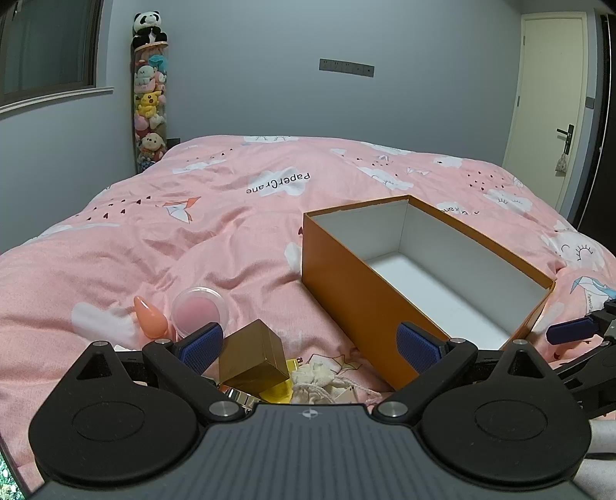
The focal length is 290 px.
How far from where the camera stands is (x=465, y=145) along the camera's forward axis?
2250 mm

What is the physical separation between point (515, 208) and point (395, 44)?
1.80 meters

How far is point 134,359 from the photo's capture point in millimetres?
81

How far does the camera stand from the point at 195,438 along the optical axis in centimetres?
4.9

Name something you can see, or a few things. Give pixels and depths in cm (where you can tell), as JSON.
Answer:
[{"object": "door", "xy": [551, 96]}, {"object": "rumpled pink duvet", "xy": [193, 231], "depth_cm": 48.0}, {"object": "gold box", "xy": [250, 356], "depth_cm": 26.9}]

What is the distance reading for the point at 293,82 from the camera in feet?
6.36

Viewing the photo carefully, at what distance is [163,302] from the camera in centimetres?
35.7

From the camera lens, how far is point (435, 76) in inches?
75.48

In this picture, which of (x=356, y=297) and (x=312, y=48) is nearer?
(x=356, y=297)

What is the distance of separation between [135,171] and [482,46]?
3259 mm

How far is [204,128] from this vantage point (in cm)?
206.2

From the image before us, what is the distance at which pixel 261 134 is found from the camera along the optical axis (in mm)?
2139

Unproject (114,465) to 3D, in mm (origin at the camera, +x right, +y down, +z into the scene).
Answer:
(-38, 40, 34)

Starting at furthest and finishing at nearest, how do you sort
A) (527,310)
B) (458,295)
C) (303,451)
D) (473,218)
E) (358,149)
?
(358,149) > (473,218) > (458,295) > (527,310) > (303,451)

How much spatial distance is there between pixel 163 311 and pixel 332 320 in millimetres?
229

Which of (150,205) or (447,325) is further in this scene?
(150,205)

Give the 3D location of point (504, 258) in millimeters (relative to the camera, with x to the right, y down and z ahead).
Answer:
(280, 1, 344)

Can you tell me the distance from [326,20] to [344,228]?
216.5cm
